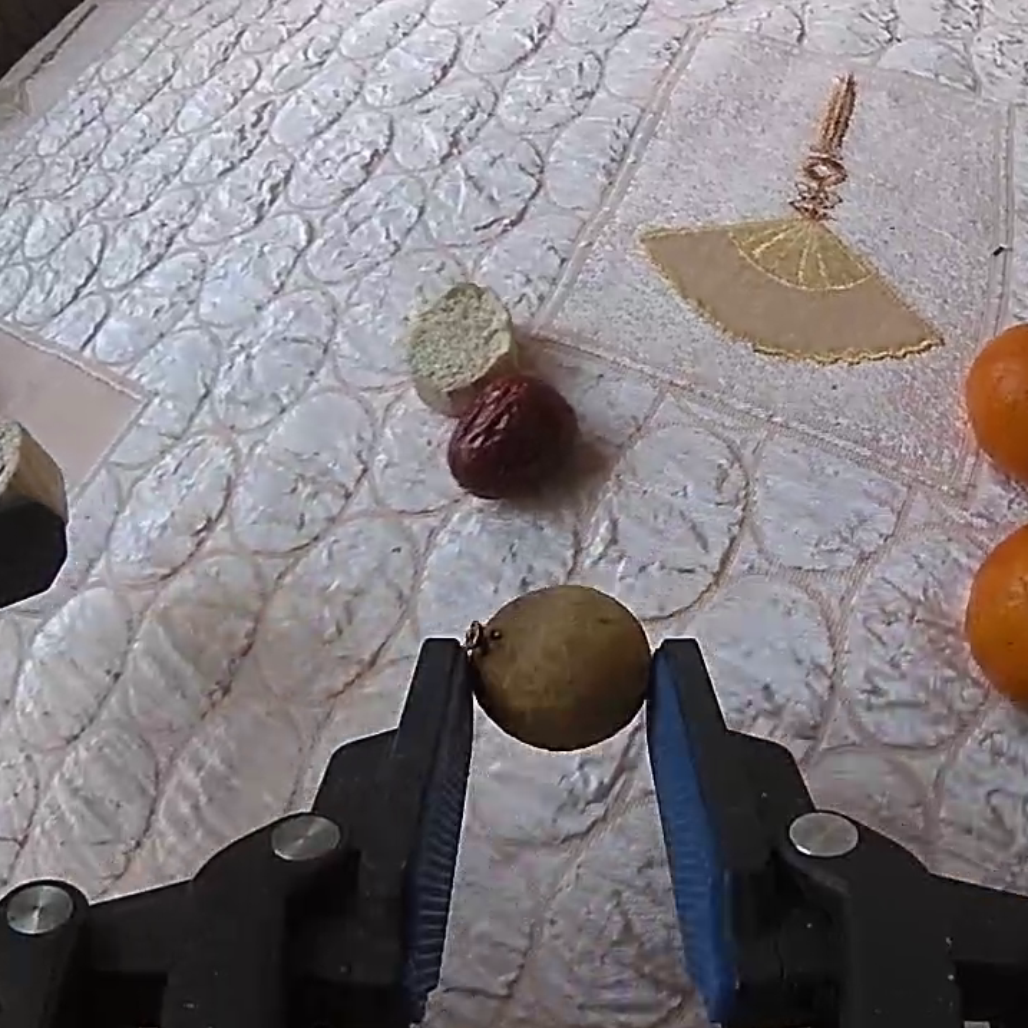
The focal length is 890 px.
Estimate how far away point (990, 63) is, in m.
0.232
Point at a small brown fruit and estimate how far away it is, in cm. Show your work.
Location: (562, 658)
Opposite edges: (551, 588), (574, 748)
Span in pixels = sqrt((574 - 551)^2 + (748 - 588)^2) = 162 px
Actual span: about 2.2 cm
Depth = focal length * actual span / span in pixels = 890 * 2.2 / 162 = 12.1 cm
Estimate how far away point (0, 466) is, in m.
0.149
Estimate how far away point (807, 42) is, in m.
0.251
